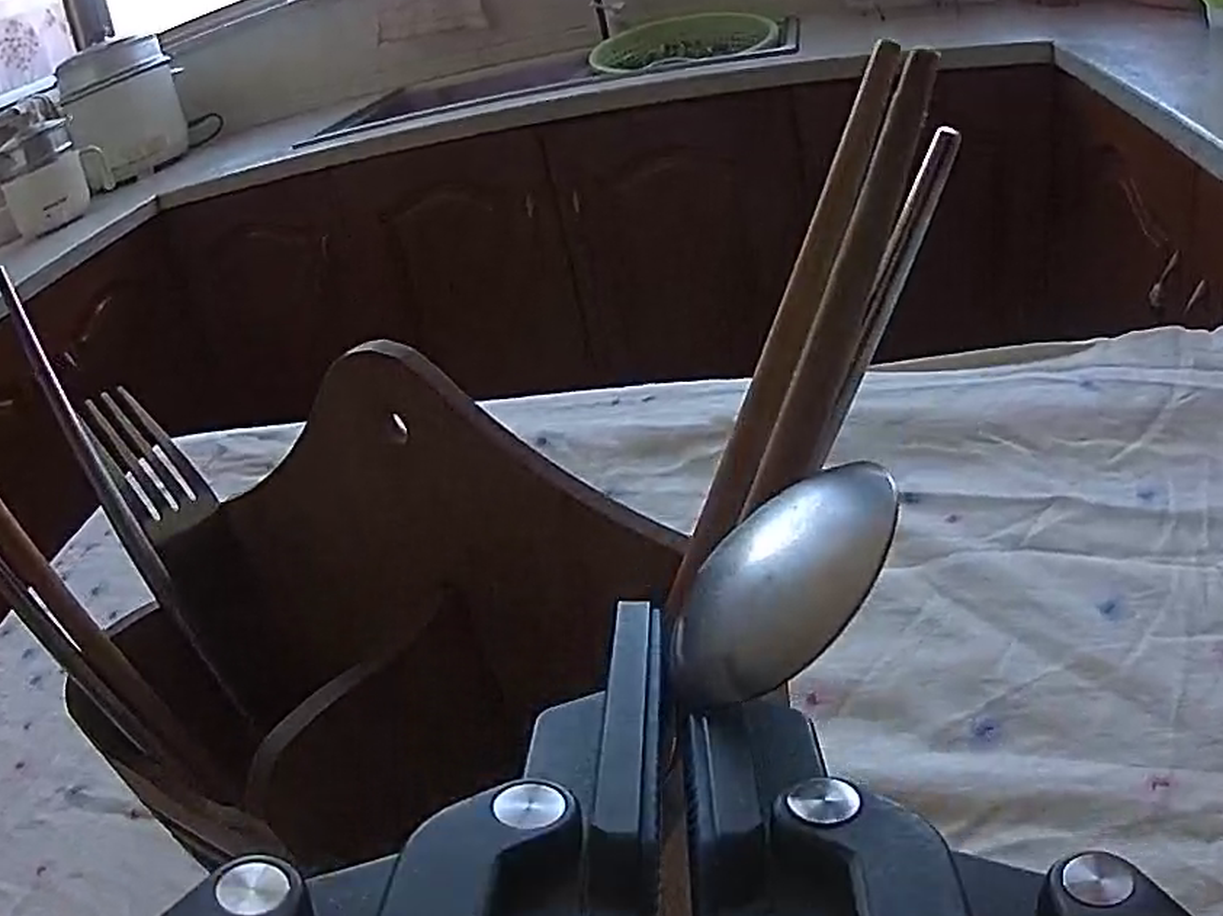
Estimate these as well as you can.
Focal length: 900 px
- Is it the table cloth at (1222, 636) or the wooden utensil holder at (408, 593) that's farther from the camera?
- The table cloth, I'd say.
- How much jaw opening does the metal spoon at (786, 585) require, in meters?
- My estimate is 0.018 m.
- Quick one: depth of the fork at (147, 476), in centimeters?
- About 19.6 cm from the camera.
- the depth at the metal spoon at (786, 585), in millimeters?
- 98 mm from the camera.
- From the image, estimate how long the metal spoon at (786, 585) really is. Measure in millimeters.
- 36 mm end to end.
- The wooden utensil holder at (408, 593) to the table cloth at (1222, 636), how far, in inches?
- Just about 10.8 in.
